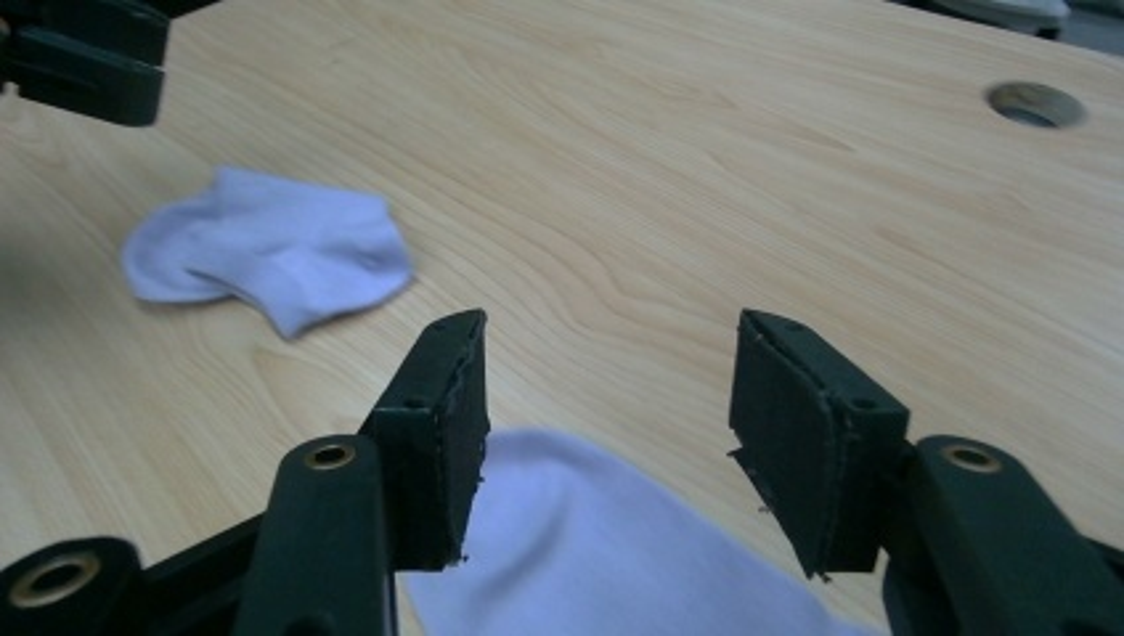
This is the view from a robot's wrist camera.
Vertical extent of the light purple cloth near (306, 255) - 0.018 meters
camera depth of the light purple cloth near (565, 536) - 0.185 meters
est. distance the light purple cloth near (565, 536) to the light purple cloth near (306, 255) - 0.175 meters
